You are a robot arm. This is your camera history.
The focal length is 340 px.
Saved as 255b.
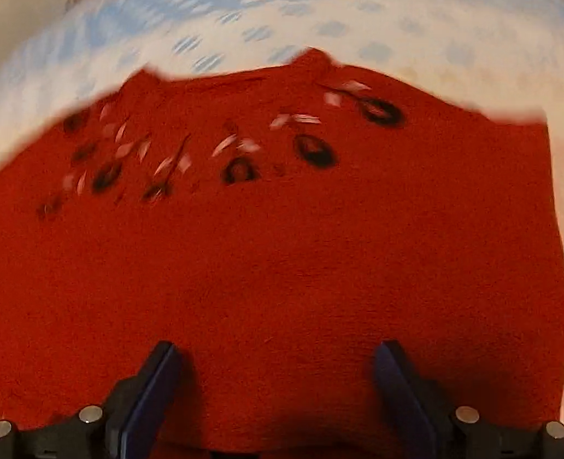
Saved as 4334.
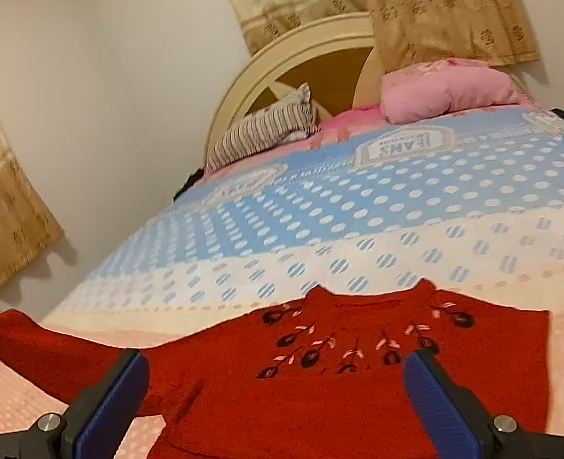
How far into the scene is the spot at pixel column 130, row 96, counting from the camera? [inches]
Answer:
82.7 inches, roughly.
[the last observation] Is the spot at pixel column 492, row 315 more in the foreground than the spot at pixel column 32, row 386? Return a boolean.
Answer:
True
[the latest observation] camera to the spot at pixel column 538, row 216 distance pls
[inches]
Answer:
Looks like 16.0 inches.
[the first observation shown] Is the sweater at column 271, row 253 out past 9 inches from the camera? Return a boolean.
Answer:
False
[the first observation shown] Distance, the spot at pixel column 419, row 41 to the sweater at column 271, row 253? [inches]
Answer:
Approximately 9.5 inches.
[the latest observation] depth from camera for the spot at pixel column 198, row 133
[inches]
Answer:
It's roughly 82.1 inches from the lens.
